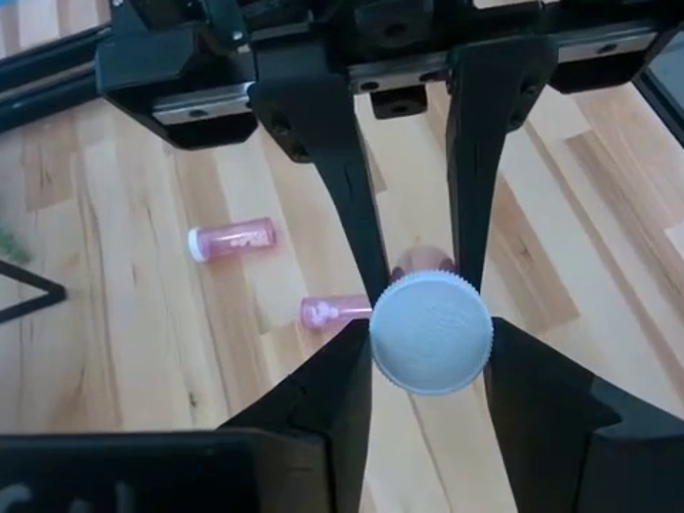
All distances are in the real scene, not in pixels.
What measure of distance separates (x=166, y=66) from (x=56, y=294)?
1.065 ft

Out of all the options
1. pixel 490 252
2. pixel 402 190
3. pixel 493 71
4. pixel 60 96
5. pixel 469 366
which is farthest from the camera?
pixel 60 96

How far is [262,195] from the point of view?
0.397 m

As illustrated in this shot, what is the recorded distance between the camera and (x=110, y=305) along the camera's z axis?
38.1 centimetres

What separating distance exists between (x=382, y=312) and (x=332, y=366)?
2.0 cm

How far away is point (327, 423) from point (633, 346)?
0.310m

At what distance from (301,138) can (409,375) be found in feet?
0.258

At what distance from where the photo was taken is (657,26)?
13.7 cm

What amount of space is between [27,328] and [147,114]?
1.018 feet

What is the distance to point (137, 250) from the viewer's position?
15.67 inches

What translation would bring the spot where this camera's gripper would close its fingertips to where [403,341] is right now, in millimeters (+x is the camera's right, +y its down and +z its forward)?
(-7, -3, -14)

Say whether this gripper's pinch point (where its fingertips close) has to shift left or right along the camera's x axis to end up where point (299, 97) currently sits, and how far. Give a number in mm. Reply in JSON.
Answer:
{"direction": "left", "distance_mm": 31}

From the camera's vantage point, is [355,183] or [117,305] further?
[117,305]

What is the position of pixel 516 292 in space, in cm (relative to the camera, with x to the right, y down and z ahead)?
(12.7, 2.6, 32.5)

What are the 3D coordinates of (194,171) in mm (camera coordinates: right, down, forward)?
(-129, -75, 421)

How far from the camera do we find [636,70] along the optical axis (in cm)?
16.4

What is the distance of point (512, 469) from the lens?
0.084 metres

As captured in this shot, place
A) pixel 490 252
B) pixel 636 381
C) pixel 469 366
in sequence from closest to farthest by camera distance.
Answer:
pixel 469 366, pixel 636 381, pixel 490 252

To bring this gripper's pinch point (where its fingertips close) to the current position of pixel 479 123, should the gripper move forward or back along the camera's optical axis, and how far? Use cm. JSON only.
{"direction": "forward", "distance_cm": 2.4}

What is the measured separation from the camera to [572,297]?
1.037ft

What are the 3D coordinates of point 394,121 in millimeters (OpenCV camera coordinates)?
(46, -118, 403)

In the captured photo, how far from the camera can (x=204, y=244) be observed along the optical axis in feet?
1.207

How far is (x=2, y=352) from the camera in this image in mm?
382

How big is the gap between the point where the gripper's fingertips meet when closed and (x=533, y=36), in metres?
0.090

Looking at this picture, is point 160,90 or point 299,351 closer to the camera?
point 160,90

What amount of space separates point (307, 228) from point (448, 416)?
0.179 metres

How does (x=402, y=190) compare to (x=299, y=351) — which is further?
(x=402, y=190)
